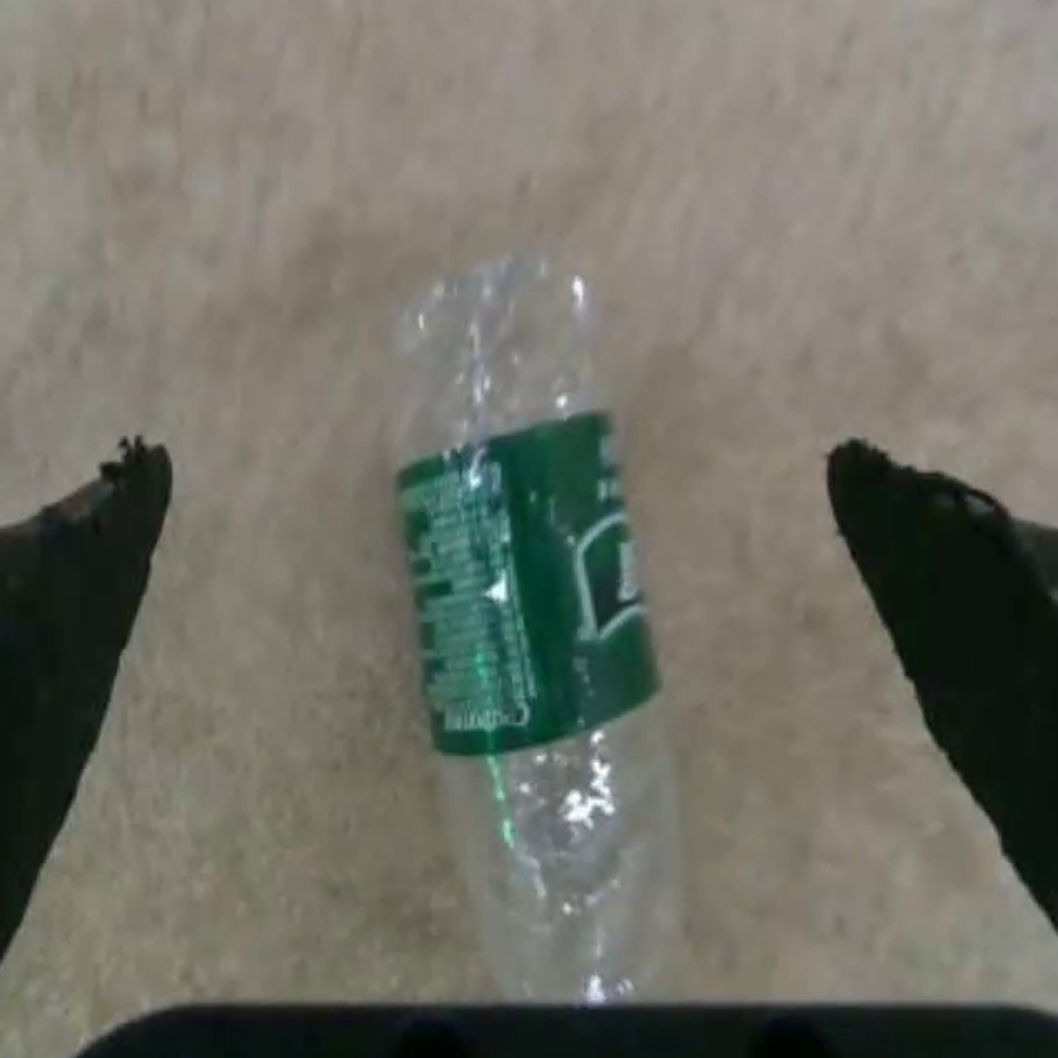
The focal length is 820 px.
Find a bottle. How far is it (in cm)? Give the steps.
Position in the image: (539, 681)
Edges: (421, 655), (644, 617)
Span in pixels = sqrt((644 - 421)^2 + (655 - 617)^2) = 226 px
Physical span: about 5.4 cm
Distance from the camera = focal length * physical span / span in pixels = 820 * 5.4 / 226 = 19.6 cm
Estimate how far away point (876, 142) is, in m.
0.272
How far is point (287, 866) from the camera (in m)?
0.230
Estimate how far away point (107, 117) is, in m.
0.251
